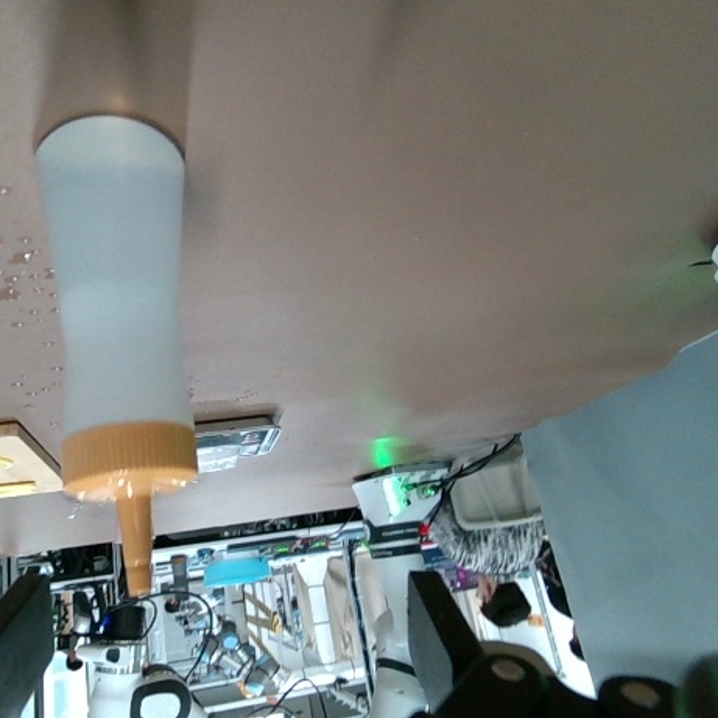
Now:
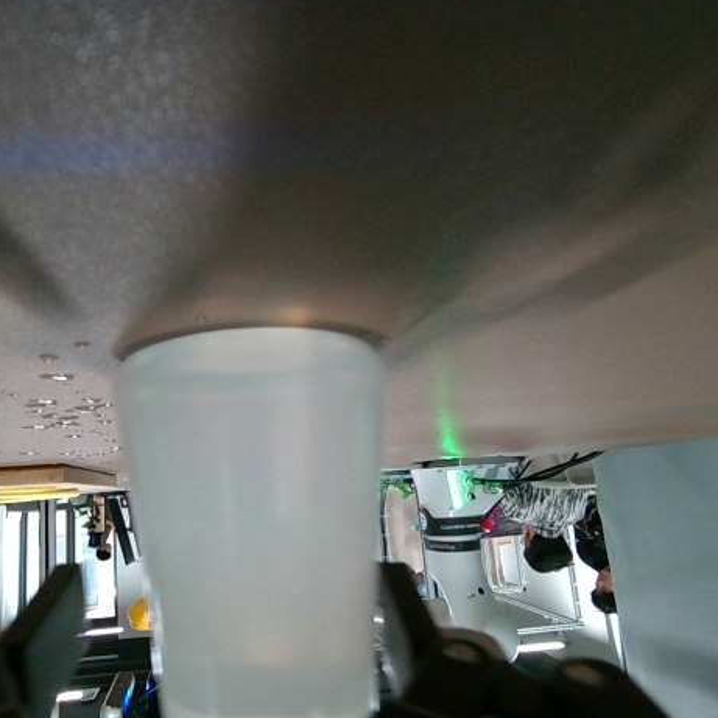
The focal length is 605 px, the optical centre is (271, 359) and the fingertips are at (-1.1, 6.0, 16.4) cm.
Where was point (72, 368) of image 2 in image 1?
[9, 174]
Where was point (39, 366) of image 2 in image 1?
out of view
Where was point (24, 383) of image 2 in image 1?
out of view
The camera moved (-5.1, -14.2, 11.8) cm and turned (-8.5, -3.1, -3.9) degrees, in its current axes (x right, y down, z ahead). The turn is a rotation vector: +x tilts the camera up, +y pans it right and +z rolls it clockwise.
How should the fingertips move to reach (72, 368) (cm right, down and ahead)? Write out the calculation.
Match in image 1: (9, 174)
Lens distortion: small
With the camera's turn undone = (9, 174) rotated by (8.5, 3.1, 3.9) degrees = (49, 58)
Parallax in y = 58 - 368 = -310 px
Pixels from centre = 58 - 359 = -301 px
Depth = (focal length × move down - pixels from centre × move ahead) / parallax = (605 × (-14.2) - (-301) × 11.8) / (-310) = (-8591 - (-3551.8)) / (-310) = -5039.2 / (-310) = 16.3 cm
Right of the camera = (x - centre x) × depth / focal length = (72 - 271) × 16.3 / 605 = -5.4 cm
Down from the camera = (y - centre y) × depth / focal length = (368 - 359) × 16.3 / 605 = 0.2 cm
Offset = (right, down, depth) - fingertips = (-5.4, 0.2, 16.3) - (-1.1, 6.0, 16.4) = (-4.3, -5.8, -0.1) cm
Between the fingers? no
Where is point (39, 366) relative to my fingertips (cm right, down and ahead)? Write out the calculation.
Match in image 1: out of view, so can't triangulate
Estimated depth ≈ 15.8 cm
Right of the camera = (x - centre x) × depth / focal length = (39 - 271) × 15.8 / 605 = -6.1 cm
Down from the camera = (y - centre y) × depth / focal length = (366 - 359) × 15.8 / 605 = 0.2 cm
Offset = (right, down, depth) - fingertips = (-6.1, 0.2, 15.8) - (-1.1, 6.0, 16.4) = (-5.0, -5.8, -0.6) cm
Between the fingers? no
